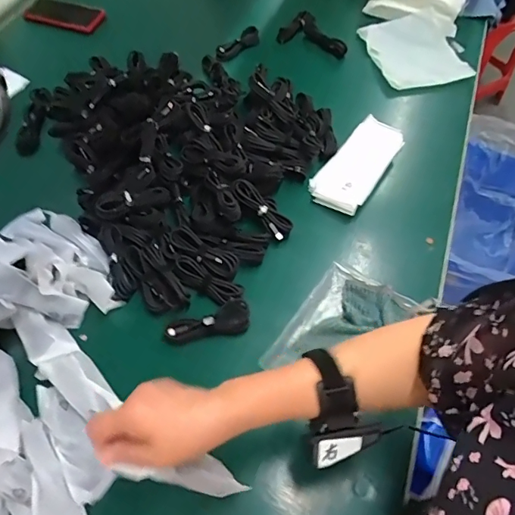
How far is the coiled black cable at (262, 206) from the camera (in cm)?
66.1
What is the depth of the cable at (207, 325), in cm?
58.4
